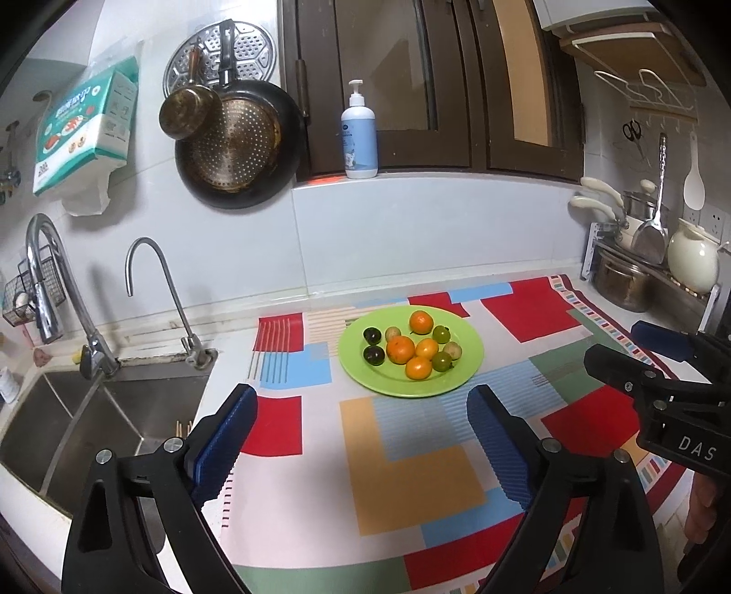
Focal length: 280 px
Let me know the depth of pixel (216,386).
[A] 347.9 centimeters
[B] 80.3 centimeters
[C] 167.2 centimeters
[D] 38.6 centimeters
D
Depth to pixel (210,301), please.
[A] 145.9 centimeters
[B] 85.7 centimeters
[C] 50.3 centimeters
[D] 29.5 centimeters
C
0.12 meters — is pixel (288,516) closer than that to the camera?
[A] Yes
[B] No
B
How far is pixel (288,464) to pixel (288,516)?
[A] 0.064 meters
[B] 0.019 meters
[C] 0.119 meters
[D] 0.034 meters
A
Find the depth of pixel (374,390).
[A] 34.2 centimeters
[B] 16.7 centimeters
A
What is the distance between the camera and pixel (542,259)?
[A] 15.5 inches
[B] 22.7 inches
B
